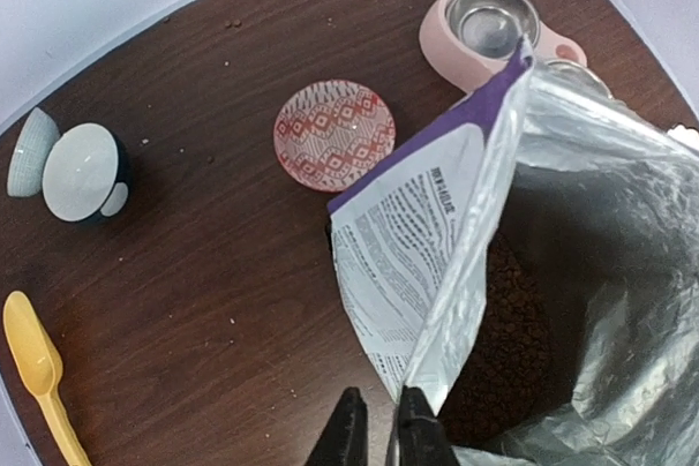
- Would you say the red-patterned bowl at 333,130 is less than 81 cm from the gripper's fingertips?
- yep
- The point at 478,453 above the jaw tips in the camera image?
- nope
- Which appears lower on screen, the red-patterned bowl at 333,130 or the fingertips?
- the fingertips
